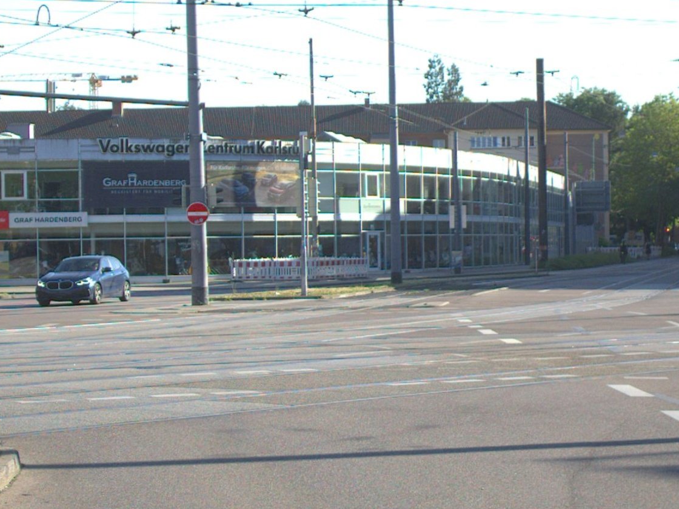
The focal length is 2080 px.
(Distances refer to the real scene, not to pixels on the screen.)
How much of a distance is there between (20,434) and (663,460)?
537 cm

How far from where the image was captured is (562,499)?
13.3 meters

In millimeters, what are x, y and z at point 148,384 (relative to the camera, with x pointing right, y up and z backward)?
(-2183, -1481, -23722)

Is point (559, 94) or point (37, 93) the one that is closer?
point (37, 93)

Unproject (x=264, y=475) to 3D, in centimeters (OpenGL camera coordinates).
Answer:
(-53, -155, -1460)

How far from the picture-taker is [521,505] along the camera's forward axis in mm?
13090

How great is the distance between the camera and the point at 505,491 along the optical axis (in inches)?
541

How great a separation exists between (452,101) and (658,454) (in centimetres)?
4494

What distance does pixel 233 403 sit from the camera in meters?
20.4

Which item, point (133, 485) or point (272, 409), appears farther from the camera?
point (272, 409)

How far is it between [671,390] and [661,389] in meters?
0.16

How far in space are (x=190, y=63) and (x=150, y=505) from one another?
38910 millimetres

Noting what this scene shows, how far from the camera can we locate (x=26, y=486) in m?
13.6

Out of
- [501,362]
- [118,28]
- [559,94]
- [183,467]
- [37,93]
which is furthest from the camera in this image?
[559,94]

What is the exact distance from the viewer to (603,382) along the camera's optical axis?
76.0ft

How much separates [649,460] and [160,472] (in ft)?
12.5

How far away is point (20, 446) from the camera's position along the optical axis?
16.2 metres

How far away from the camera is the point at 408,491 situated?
13.7 metres

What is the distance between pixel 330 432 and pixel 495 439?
1430 mm

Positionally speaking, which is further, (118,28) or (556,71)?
(556,71)

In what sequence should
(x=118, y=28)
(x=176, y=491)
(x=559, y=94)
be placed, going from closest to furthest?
1. (x=176, y=491)
2. (x=118, y=28)
3. (x=559, y=94)

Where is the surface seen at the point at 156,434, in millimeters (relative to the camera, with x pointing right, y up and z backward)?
(-1528, -1497, -17298)

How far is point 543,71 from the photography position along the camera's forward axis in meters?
49.1
